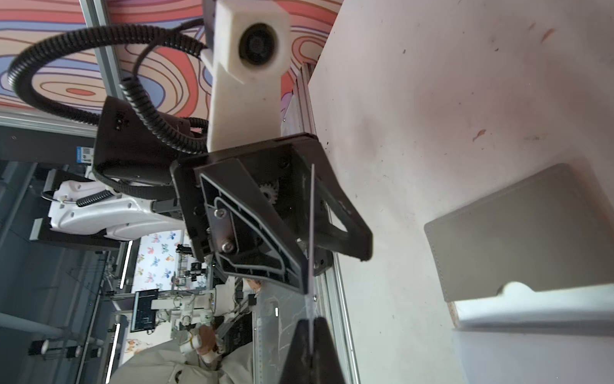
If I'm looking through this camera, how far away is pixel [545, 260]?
The depth is 144 millimeters.

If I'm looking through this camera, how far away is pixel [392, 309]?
The depth is 259 millimeters.

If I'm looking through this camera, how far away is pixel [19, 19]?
The depth is 443 millimeters.

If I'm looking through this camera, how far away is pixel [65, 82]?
The depth is 552 millimeters.

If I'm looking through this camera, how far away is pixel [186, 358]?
The depth is 937 millimeters.

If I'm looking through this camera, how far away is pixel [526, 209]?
The depth is 154 millimeters.

